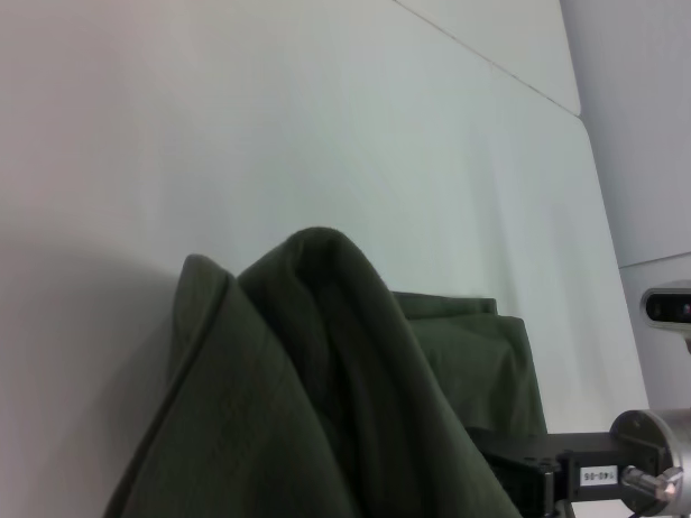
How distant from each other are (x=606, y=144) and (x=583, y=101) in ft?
0.22

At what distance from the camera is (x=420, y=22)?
57.1 cm

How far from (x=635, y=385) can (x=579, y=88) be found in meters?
0.40

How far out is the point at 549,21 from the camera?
0.87 m

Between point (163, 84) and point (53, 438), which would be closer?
point (53, 438)

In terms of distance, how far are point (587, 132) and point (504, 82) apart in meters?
0.27

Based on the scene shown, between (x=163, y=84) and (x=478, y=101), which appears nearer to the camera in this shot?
(x=163, y=84)

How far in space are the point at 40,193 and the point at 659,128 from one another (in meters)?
0.80

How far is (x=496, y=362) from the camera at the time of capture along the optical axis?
20.09 inches

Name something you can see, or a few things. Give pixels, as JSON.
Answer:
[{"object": "shirt", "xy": [316, 405]}]

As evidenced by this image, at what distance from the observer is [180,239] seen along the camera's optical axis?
0.31 m

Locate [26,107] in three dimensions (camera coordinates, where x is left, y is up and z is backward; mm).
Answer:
(124, 59, -268)

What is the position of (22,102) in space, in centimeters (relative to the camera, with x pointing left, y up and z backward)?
(12.5, 6.1, -26.8)

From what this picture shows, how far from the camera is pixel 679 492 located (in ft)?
1.24

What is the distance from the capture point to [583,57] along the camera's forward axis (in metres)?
0.93

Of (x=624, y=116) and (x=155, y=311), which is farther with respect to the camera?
(x=624, y=116)

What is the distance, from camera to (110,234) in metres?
0.28

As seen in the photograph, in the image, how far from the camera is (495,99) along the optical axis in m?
0.67
